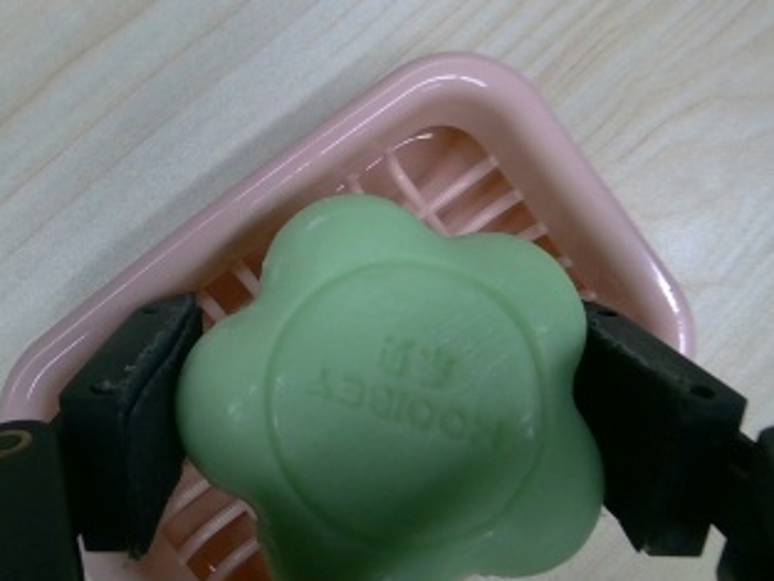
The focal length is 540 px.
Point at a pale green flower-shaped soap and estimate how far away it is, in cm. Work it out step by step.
Location: (379, 419)
Edge pixels: (178, 418), (571, 373)
Apparent span = sqrt((571 - 178)^2 + (418 - 373)^2) = 396 px
Physical span: about 5.7 cm
Depth = focal length * physical span / apparent span = 540 * 5.7 / 396 = 7.8 cm
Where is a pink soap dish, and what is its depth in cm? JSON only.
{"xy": [448, 142], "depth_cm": 11.8}
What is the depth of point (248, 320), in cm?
7.6
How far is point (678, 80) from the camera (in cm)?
13.6
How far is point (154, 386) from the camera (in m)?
0.07
